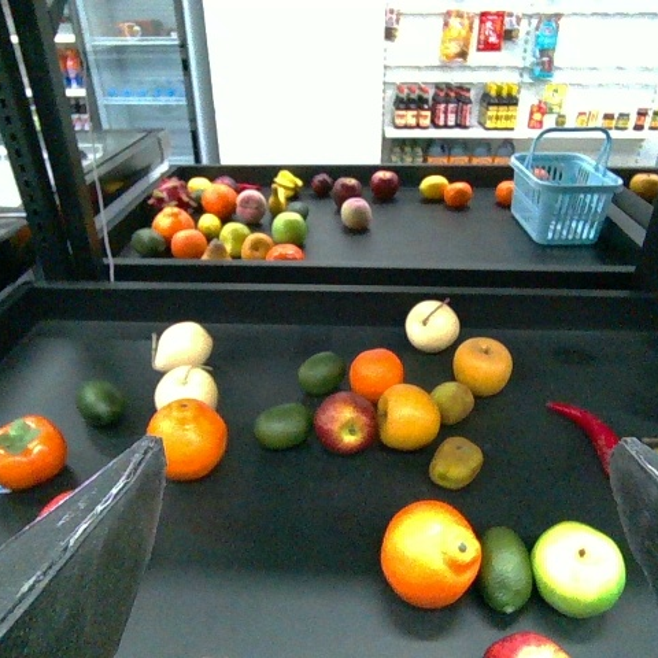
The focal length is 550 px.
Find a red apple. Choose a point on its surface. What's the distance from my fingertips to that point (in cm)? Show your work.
Where the fingertips would meet: pixel (381, 458), depth ≈ 10.0 cm
Red apple: pixel (346, 421), depth ≈ 69.6 cm
Ahead = object depth − fingertip depth = 69.6 − 10.0 = 59.6 cm
Right of the fingertips ≈ 0.1 cm
Down from the fingertips ≈ 8.7 cm
Distance = √(ahead² + right² + down²) = √(59.6² + 0.1² + 8.7²) = 60.2 cm
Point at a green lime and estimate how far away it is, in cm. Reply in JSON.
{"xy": [281, 427], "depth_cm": 70.6}
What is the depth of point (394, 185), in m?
1.658
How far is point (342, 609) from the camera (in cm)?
53.2
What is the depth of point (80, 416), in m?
0.786
